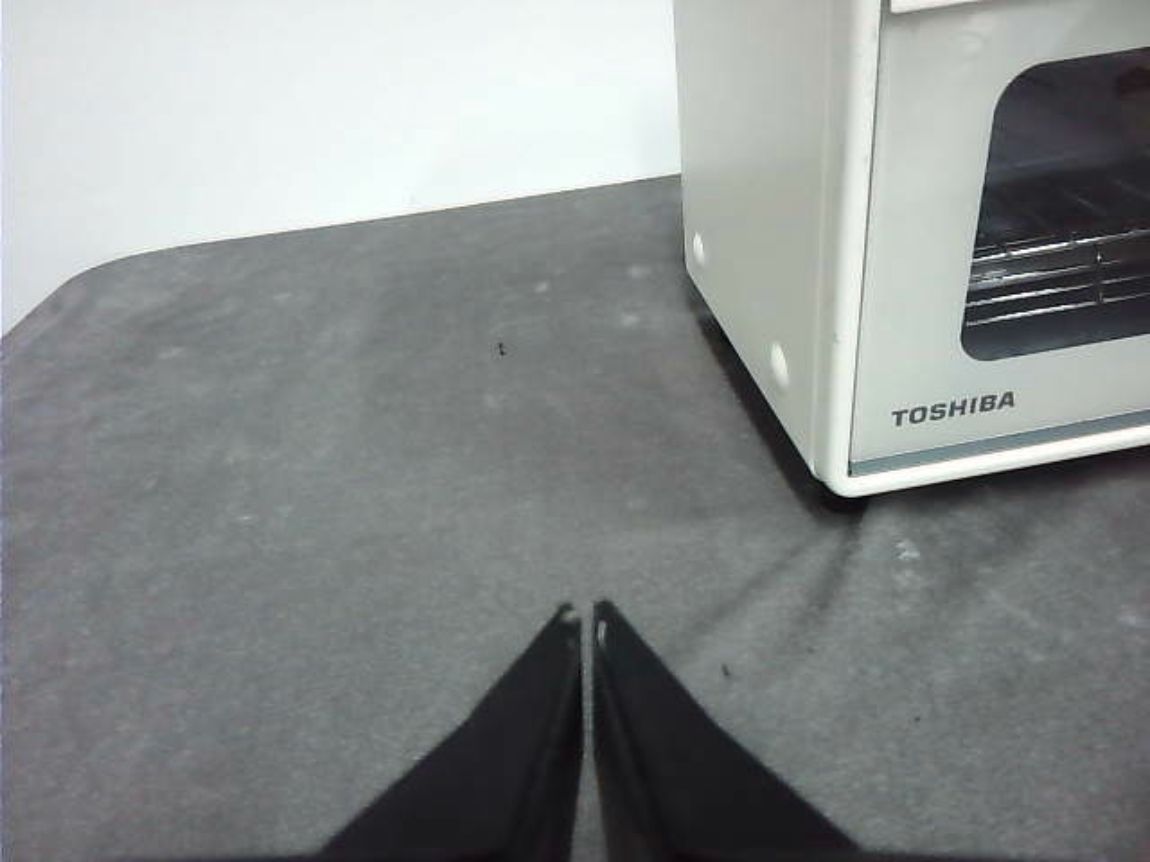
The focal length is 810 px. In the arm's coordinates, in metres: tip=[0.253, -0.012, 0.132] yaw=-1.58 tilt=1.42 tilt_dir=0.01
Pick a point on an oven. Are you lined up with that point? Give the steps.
Oven: pixel (818, 236)
Where the gripper would land if lowered straight down: below the image
Offset right in the image ≈ 0.071 m
Offset up in the image ≈ 0.138 m
Image right, in the arm's axes = (cos(yaw), sin(yaw)) = (cos(-1.58), sin(-1.58)) = (-0.009, -1.000)
Image up, in the arm's axes = (-sin(yaw), cos(yaw)) = (1.000, -0.009)
Move = offset right * image right + offset up * image up = 0.071 * (-0.009, -1.000) + 0.138 * (1.000, -0.009) = (0.137, -0.072) m
Target = tip + move = (0.253, -0.012) + (0.137, -0.072) = (0.390, -0.084) m
Length of the move = sqrt(0.137^2 + (-0.072)^2) = 0.155 m
Lined up (within 0.02 m)? 0.155 >= 0.02, so no
